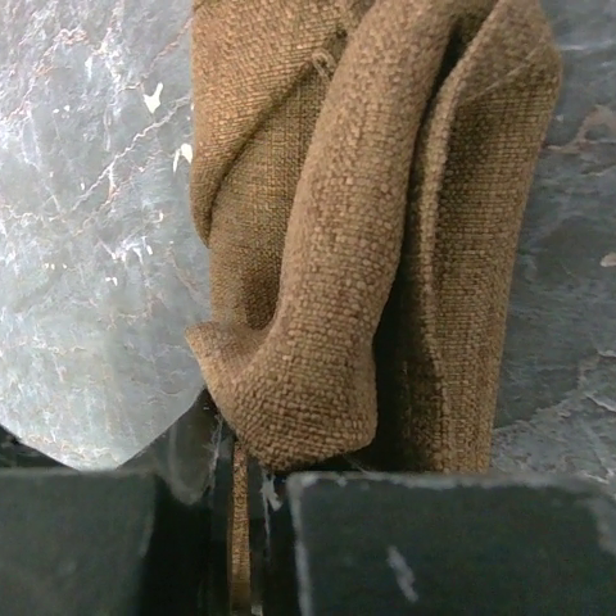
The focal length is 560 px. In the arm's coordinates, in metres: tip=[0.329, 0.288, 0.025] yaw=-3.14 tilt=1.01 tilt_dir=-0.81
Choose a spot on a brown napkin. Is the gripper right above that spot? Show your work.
Brown napkin: pixel (372, 102)
Where the gripper would land: (285, 359)
Offset right in the image ≈ 0.049 m
Offset up in the image ≈ 0.063 m
Image right, in the arm's axes = (cos(yaw), sin(yaw)) = (cos(-3.14), sin(-3.14)) = (-1.000, -0.002)
Image up, in the arm's axes = (-sin(yaw), cos(yaw)) = (0.002, -1.000)
Move = offset right × image right + offset up × image up = 0.049 × (-1.000, -0.002) + 0.063 × (0.002, -1.000) = (-0.049, -0.063) m
New position = tip + move = (0.329, 0.288) + (-0.049, -0.063) = (0.280, 0.225) m
Distance to move = √((-0.049)² + (-0.063)²) = 0.080 m
Lined up (within 0.02 m)? 0.080 ≥ 0.02, so no
